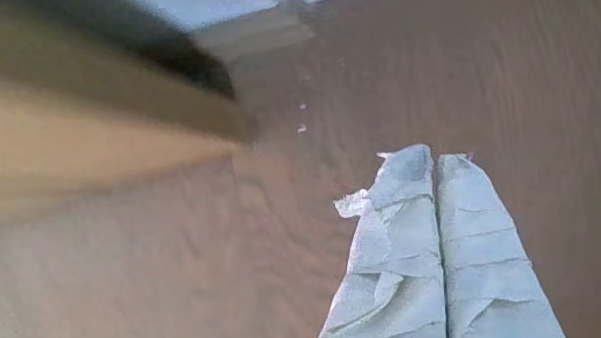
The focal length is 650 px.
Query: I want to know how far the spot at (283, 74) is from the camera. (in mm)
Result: approx. 652 millimeters
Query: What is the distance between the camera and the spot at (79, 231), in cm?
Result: approx. 69.0 centimeters
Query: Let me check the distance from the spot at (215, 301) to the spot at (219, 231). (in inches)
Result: approx. 2.8 inches
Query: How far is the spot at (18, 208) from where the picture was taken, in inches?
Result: approx. 25.8 inches
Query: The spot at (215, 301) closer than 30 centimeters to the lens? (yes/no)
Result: no
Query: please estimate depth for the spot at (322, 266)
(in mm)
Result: approx. 636 millimeters
